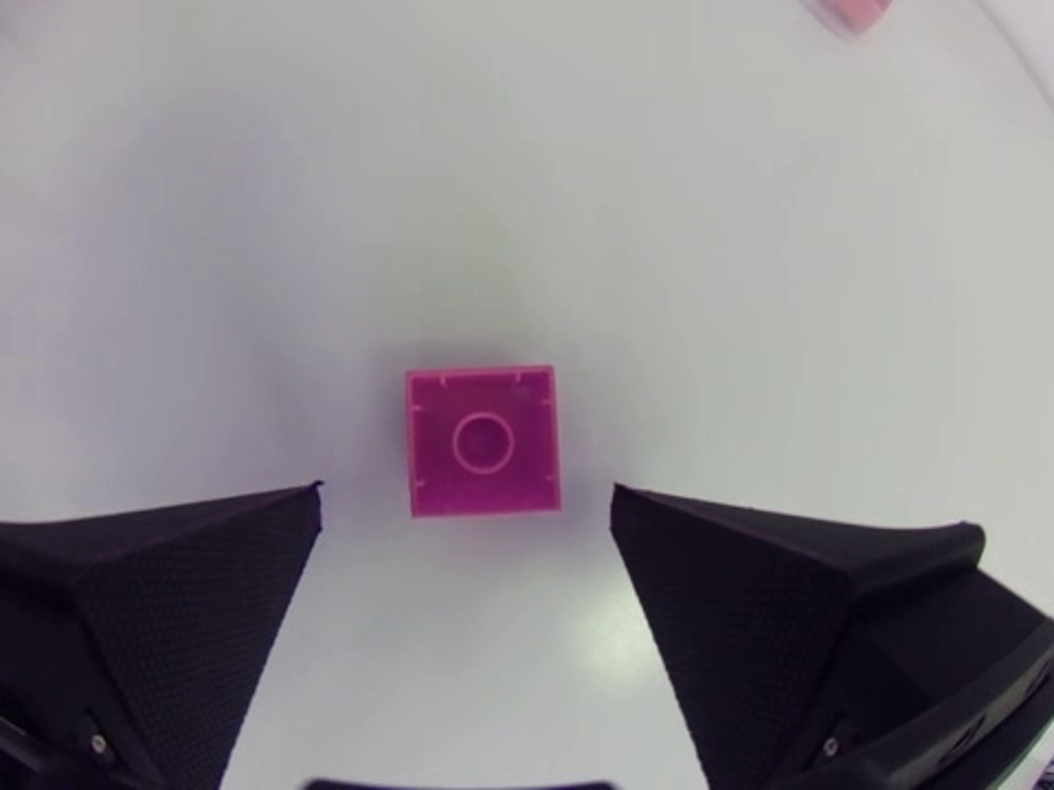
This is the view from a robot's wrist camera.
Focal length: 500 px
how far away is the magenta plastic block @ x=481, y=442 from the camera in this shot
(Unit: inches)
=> 4.3 inches
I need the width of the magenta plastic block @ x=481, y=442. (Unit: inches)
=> 1.3 inches
